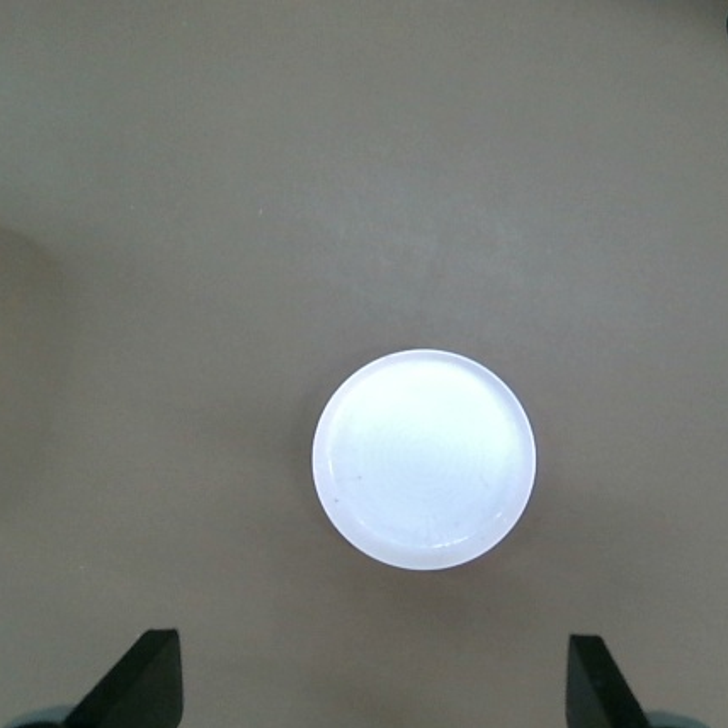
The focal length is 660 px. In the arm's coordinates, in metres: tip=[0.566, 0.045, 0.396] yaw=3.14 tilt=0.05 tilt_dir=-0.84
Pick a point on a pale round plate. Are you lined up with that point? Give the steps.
Pale round plate: pixel (426, 460)
Going straight down, the gripper lands at: (423, 444)
Offset right in the picture ≈ 0.002 m
Offset up in the picture ≈ -0.013 m
Picture right, in the arm's axes = (cos(yaw), sin(yaw)) = (cos(3.14), sin(3.14)) = (-1.000, 0.002)
Picture up, in the arm's axes = (-sin(yaw), cos(yaw)) = (-0.002, -1.000)
Move = offset right × picture right + offset up × picture up = 0.002 × (-1.000, 0.002) + (-0.013) × (-0.002, -1.000) = (-0.002, 0.013) m
Goal = tip + move = (0.566, 0.045) + (-0.002, 0.013) = (0.564, 0.058) m
Distance to move = √((-0.002)² + 0.013²) = 0.013 m
Lined up (within 0.02 m)? 0.013 < 0.02, so yes
